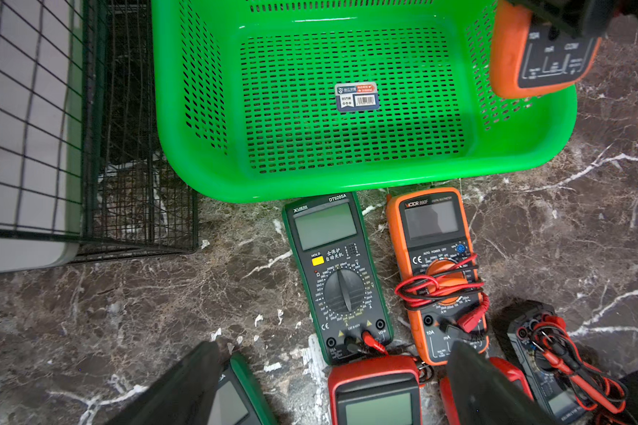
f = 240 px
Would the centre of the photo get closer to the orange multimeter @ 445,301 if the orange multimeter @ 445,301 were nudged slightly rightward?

No

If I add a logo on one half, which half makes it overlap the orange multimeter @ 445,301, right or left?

Right

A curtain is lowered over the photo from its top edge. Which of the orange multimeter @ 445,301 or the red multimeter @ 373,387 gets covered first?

The orange multimeter

